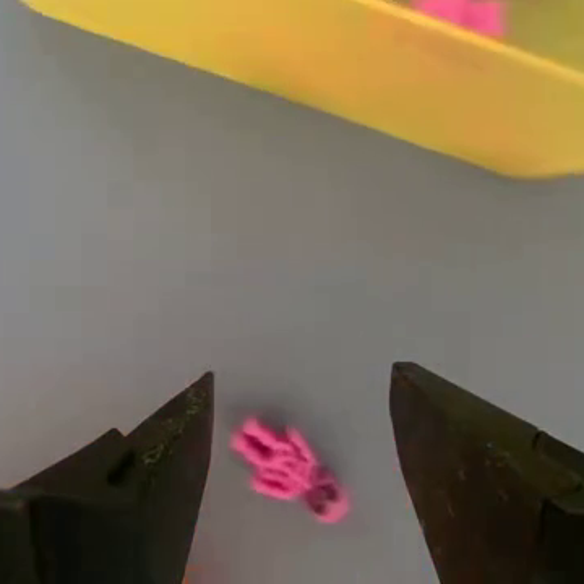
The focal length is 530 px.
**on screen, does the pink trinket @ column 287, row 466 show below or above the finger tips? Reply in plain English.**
The pink trinket @ column 287, row 466 appears below the finger tips in the photo.

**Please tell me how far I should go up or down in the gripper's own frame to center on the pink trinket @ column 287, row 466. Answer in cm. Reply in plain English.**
The up/down offset of the pink trinket @ column 287, row 466 from the tool axis, in the gripper frame, is 3.5 cm down.

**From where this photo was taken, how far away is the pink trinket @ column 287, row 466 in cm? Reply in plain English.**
In camera coordinates, the pink trinket @ column 287, row 466 has a depth of 14.0 cm.

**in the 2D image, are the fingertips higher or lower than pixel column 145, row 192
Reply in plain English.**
The fingertips are lower in the 2D image.

